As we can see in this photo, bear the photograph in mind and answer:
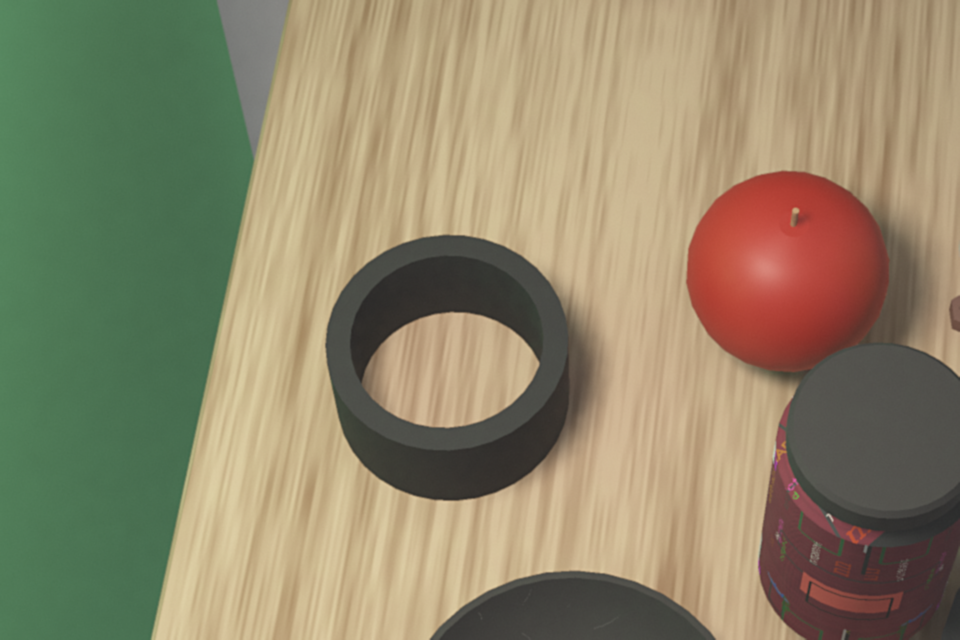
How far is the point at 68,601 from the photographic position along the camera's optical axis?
4.591 ft

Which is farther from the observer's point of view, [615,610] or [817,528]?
[615,610]

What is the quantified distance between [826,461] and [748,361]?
0.139 metres

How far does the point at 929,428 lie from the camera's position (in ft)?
2.732

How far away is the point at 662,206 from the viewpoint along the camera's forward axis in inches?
40.54

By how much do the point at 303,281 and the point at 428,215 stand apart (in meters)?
0.061

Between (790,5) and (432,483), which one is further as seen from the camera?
(790,5)

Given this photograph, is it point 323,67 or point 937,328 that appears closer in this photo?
point 937,328

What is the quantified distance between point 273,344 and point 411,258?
3.08 inches

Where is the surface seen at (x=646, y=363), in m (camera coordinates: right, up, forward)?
(0.068, -0.018, 0.995)

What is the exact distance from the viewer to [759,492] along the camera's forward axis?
966 mm

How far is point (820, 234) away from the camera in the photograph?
3.070 feet

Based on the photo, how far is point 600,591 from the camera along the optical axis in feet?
3.022

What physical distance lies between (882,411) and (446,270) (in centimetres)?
21.4

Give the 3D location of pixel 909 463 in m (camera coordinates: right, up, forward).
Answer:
(0.146, -0.049, 0.827)

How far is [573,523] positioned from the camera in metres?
0.963

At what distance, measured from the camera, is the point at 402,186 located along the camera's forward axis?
1.040m

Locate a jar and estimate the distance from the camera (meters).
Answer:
(864, 496), 0.822 meters
